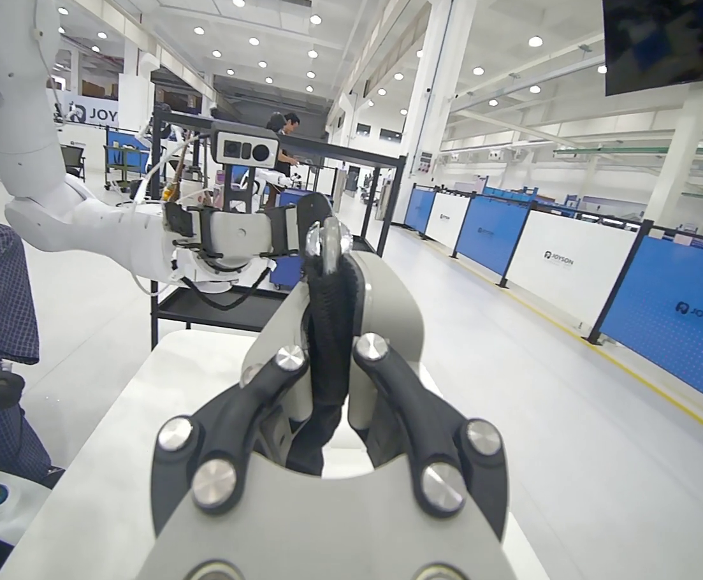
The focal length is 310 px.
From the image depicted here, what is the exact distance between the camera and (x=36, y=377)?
46.45 inches

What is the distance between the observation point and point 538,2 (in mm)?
3554

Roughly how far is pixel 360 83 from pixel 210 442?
6733mm

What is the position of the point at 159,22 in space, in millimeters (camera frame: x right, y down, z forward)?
(-3262, -4530, 4636)

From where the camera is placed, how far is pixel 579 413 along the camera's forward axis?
181.3cm

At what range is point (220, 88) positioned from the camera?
5.635 metres

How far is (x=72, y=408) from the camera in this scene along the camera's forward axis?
1.104 metres

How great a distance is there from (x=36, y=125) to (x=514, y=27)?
5.805 meters

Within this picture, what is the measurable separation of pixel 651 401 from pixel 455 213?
3406 mm

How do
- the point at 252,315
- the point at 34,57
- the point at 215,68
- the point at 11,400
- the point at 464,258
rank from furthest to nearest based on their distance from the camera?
the point at 215,68 > the point at 464,258 > the point at 252,315 > the point at 11,400 > the point at 34,57

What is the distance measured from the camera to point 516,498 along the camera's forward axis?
3.925 ft

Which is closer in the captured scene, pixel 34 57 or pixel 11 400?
pixel 34 57

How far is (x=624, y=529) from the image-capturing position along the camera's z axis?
1.144 meters

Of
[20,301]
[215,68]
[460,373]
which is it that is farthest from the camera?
[215,68]

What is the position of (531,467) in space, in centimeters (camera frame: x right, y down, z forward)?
(78.1, 77.7, 135.9)

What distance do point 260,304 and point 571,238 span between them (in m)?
3.228

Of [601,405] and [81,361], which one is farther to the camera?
[601,405]

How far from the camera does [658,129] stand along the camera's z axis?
12.125 ft

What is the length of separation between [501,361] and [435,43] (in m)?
4.034

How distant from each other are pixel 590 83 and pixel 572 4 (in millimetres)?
1384

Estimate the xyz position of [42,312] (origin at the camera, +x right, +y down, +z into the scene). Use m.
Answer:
(-1.682, 0.128, 1.549)

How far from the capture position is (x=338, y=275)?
105 mm

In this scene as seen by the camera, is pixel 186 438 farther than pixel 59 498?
No
